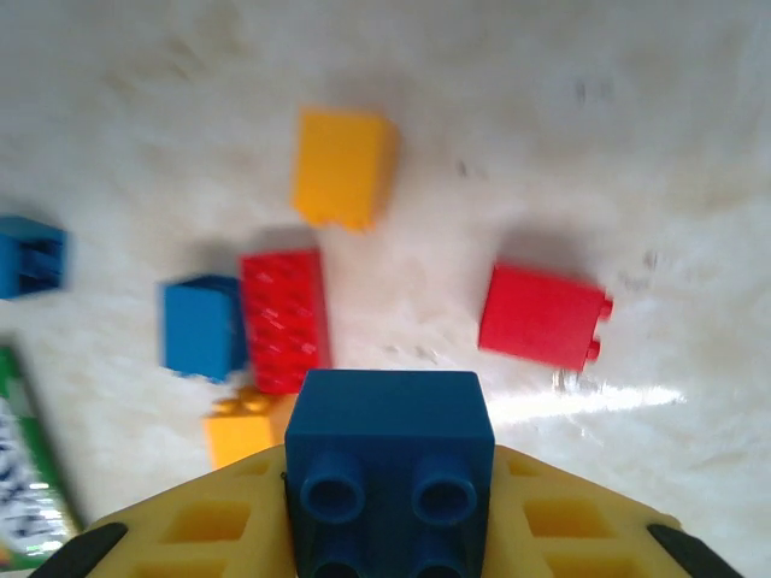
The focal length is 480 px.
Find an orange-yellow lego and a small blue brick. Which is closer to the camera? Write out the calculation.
Orange-yellow lego: pixel (346, 161), depth ≈ 17.3 cm
Small blue brick: pixel (33, 246), depth ≈ 22.6 cm
Comparison: 17.3 < 22.6
Answer: orange-yellow lego
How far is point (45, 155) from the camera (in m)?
0.24
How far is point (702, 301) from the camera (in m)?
0.18
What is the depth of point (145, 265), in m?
0.24
